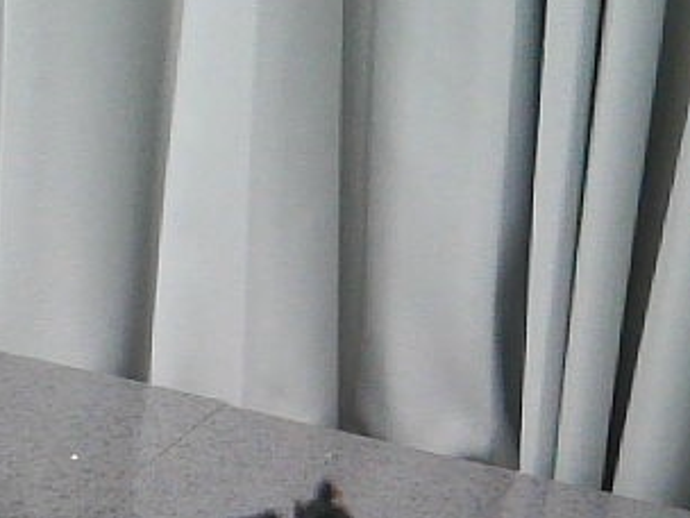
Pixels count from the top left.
closer one (the spot at (670, 371), the spot at (284, 514)) = spot at (284, 514)
direct distance the spot at (123, 89)–the spot at (409, 416) (cm) = 28
depth of the spot at (123, 89) (cm) = 72
the spot at (293, 207) depth from viewpoint (cm) = 68
lens-to-spot at (123, 44) distance (cm) = 71
lens-to-spot at (409, 416) distance (cm) = 73
